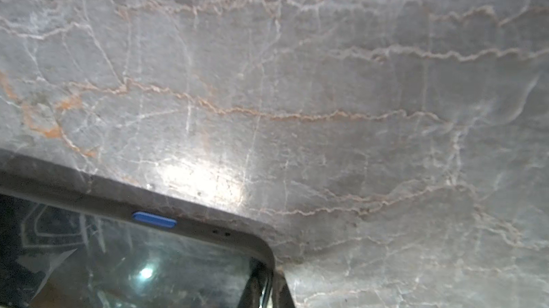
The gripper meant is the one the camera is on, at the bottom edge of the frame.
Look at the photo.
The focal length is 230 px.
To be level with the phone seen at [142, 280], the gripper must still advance 0.8 centimetres.
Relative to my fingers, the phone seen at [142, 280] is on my left.
